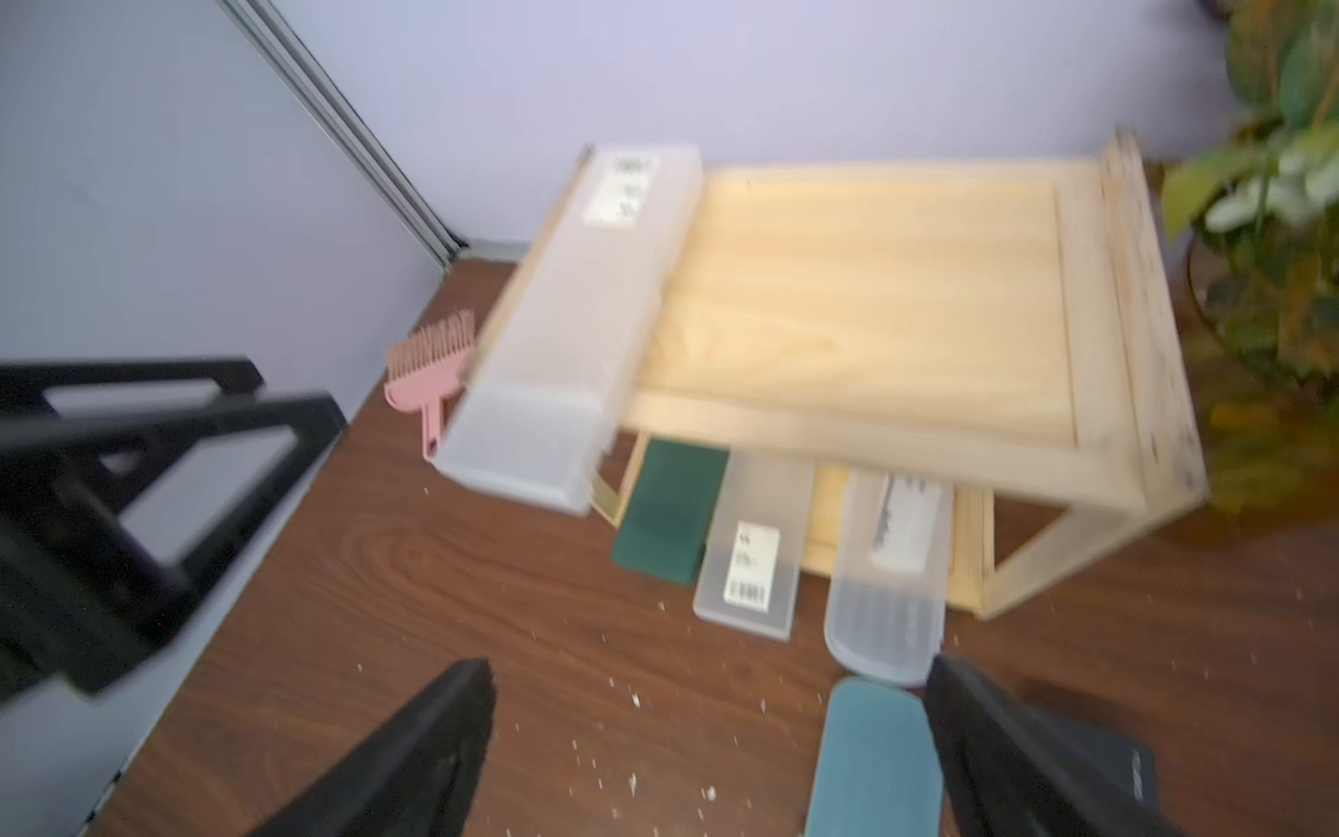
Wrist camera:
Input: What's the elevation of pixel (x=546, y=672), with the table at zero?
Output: about 0.0 cm
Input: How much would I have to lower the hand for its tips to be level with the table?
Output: about 30.5 cm
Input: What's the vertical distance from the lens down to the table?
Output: about 41.1 cm
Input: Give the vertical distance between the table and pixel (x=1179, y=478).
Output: about 23.1 cm
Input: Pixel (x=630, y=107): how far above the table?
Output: about 19.7 cm
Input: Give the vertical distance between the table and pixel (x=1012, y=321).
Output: about 22.7 cm
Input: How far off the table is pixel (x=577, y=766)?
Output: about 0.0 cm
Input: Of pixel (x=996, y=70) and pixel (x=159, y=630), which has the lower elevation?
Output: pixel (x=996, y=70)
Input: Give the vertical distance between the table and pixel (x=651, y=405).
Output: about 23.0 cm
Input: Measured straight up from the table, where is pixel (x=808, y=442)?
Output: about 22.6 cm
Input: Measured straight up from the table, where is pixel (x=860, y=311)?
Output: about 22.7 cm
